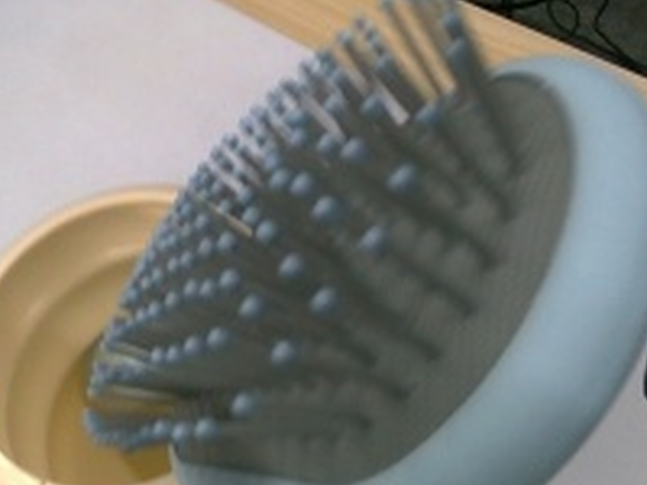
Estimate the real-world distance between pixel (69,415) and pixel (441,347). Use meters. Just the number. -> 0.157
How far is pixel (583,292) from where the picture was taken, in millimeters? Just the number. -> 71
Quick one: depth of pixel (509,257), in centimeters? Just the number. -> 7.8
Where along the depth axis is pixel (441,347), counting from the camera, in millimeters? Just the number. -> 77
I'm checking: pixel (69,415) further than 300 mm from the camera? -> No.
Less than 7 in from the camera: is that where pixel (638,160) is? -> Yes.
